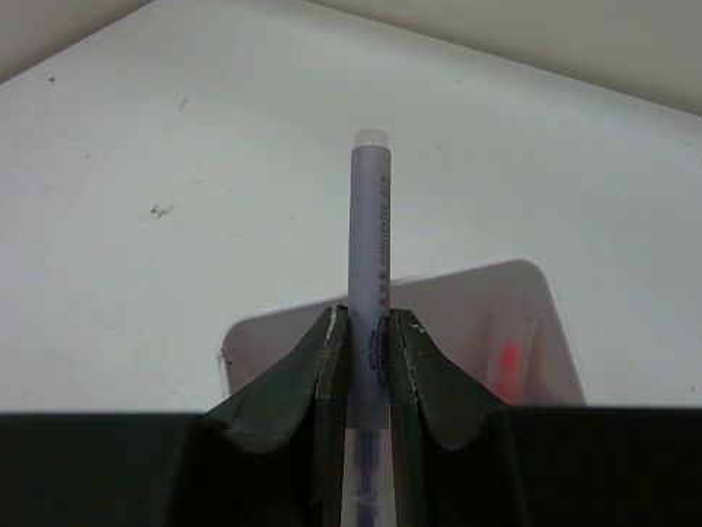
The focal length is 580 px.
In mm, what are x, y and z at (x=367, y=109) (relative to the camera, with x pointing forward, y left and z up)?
(449, -13, 121)

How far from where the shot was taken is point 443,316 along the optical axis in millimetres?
173

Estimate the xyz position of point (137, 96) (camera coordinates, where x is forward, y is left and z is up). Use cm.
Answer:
(50.4, 18.8, 14.7)

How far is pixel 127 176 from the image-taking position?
16.90 inches

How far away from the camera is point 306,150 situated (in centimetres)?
42.4

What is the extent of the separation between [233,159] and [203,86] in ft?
0.38

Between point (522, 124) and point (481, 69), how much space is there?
82 mm

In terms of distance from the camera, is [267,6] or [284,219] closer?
[284,219]

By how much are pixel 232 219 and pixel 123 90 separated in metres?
0.22

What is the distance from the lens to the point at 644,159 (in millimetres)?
376

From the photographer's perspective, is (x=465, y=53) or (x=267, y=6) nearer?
(x=465, y=53)

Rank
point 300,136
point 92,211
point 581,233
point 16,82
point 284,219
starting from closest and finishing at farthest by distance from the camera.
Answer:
point 581,233 → point 284,219 → point 92,211 → point 300,136 → point 16,82

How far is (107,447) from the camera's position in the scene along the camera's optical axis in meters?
0.03

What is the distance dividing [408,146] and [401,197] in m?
0.05

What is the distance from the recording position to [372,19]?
0.55 meters

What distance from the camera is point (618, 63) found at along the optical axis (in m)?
0.42

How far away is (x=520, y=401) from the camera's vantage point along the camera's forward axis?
0.599ft

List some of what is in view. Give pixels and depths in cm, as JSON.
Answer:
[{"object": "thin lavender pen", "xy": [367, 230], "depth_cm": 14.6}]
